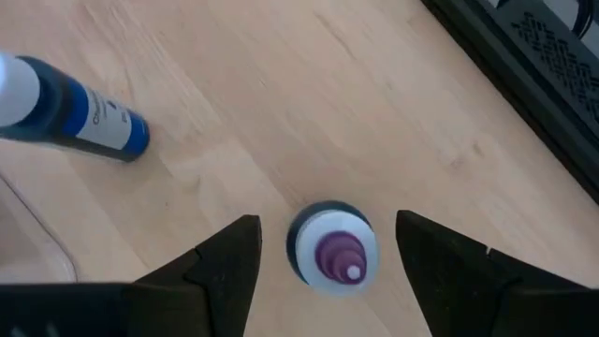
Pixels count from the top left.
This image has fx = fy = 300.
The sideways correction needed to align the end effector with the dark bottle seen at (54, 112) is 0.109 meters left.
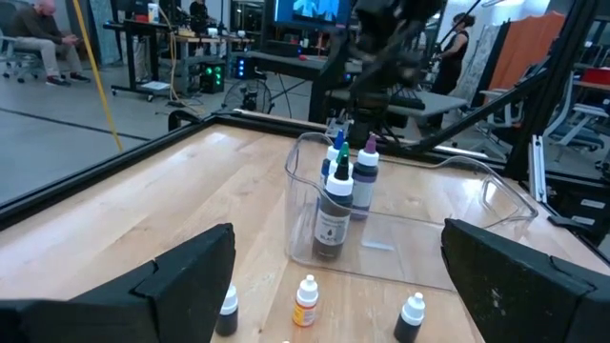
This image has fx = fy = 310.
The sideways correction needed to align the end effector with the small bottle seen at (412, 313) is 0.076 meters right.
